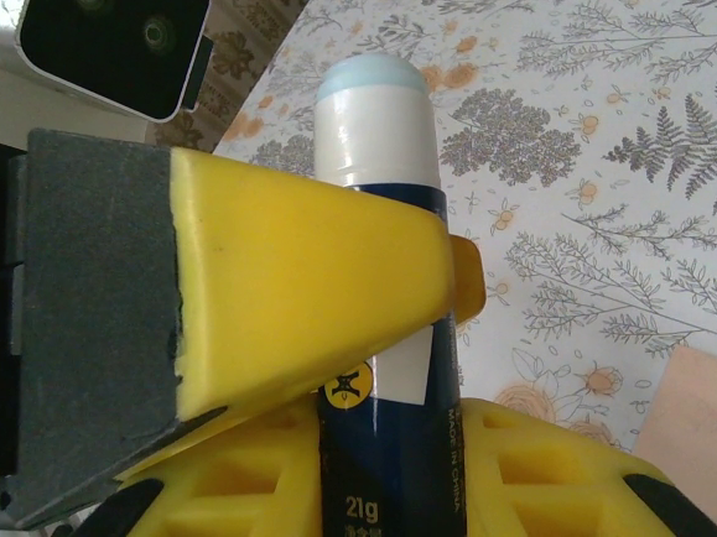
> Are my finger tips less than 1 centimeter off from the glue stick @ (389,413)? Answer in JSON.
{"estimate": false}
